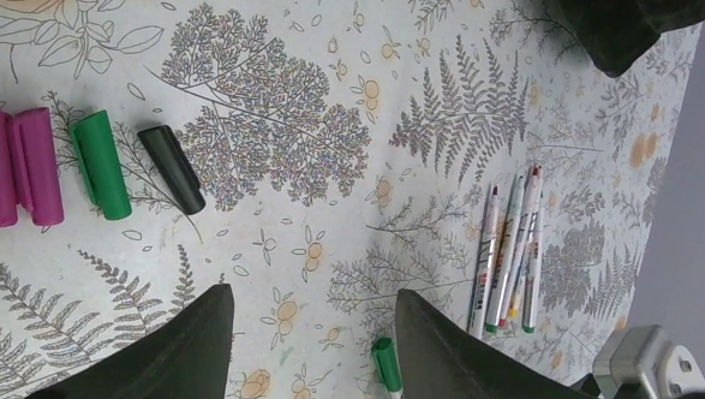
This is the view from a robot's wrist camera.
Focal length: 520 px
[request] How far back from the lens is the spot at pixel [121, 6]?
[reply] roughly 0.197 m
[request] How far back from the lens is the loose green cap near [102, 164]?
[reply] roughly 0.191 m
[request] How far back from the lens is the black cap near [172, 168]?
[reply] roughly 0.211 m
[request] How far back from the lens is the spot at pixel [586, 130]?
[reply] roughly 0.497 m
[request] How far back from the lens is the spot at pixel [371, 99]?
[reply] roughly 0.297 m
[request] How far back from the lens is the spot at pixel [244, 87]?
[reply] roughly 0.239 m
